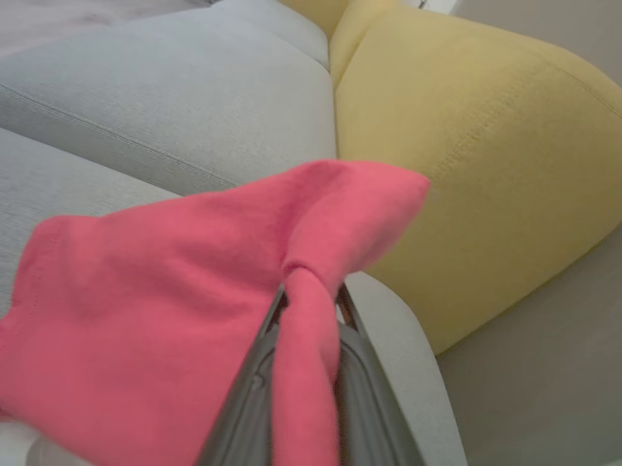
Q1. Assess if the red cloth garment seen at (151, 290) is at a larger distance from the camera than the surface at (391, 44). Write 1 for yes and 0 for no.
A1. 0

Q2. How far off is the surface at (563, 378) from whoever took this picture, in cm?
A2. 45 centimetres

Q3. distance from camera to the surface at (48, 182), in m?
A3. 0.27 metres

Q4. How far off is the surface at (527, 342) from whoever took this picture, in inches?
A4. 20 inches

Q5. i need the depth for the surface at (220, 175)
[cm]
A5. 47 centimetres

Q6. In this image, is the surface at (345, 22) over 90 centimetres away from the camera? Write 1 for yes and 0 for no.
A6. 1

